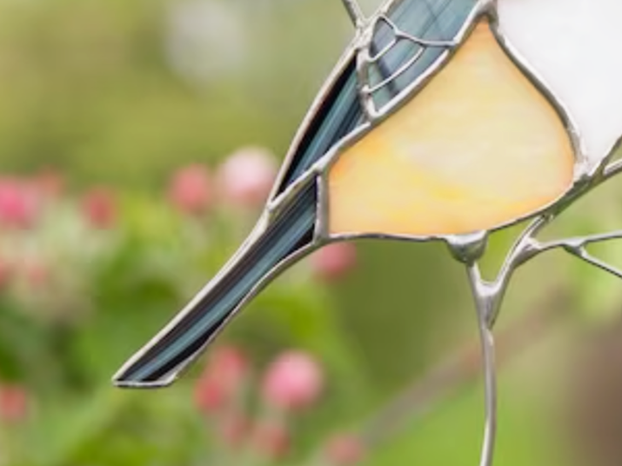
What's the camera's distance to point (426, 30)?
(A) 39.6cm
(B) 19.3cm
(A) 39.6cm
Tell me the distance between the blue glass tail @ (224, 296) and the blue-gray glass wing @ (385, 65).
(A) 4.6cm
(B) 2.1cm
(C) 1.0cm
(A) 4.6cm
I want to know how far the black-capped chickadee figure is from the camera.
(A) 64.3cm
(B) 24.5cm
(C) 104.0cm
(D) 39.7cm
(D) 39.7cm
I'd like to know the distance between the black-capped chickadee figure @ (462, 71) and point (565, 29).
1.9cm.
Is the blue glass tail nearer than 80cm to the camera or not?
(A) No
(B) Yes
(B) Yes
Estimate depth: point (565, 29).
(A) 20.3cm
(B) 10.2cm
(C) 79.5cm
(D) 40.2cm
(D) 40.2cm
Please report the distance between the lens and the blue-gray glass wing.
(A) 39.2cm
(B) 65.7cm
(A) 39.2cm
